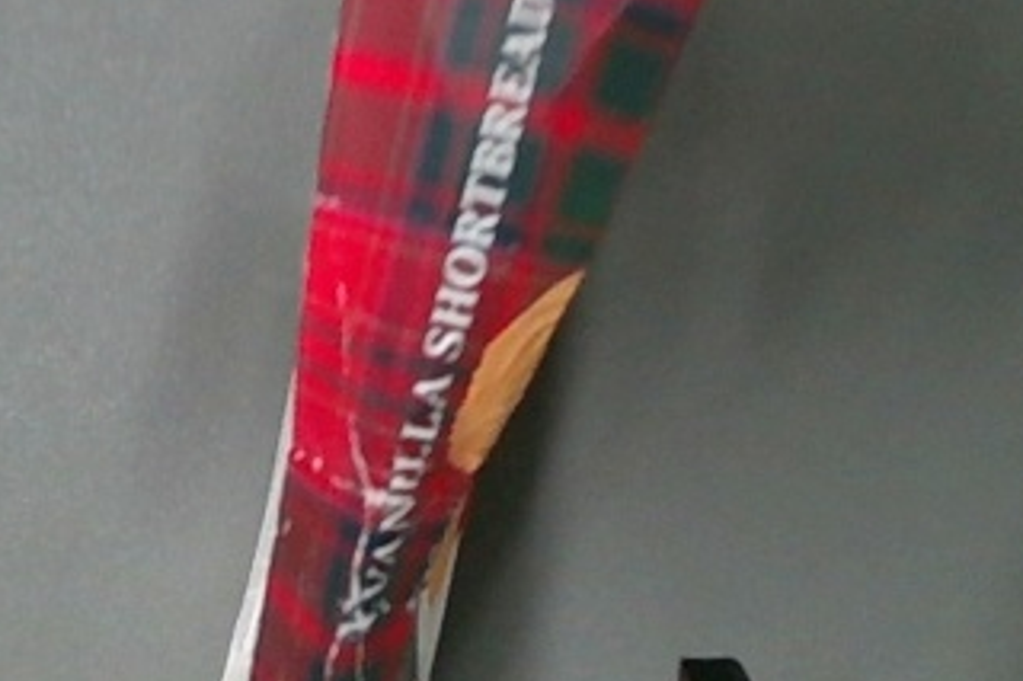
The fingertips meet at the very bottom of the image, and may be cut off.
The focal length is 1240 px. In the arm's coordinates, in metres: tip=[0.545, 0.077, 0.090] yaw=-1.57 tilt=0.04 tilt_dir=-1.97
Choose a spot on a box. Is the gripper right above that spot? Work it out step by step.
Box: at (455, 362)
Spot straight below the gripper: (323, 679)
Offset right in the picture ≈ 0.015 m
Offset up in the picture ≈ 0.051 m
Picture right, in the arm's axes = (cos(yaw), sin(yaw)) = (cos(-1.57), sin(-1.57)) = (0.001, -1.000)
Picture up, in the arm's axes = (-sin(yaw), cos(yaw)) = (1.000, 0.001)
Move = offset right · picture right + offset up · picture up = 0.015 · (0.001, -1.000) + 0.051 · (1.000, 0.001) = (0.051, -0.015) m
Goal = tip + move = (0.545, 0.077) + (0.051, -0.015) = (0.596, 0.062) m
Distance to move = √(0.051² + (-0.015)²) = 0.053 m
Lined up (within 0.02 m)? 0.053 ≥ 0.02, so no
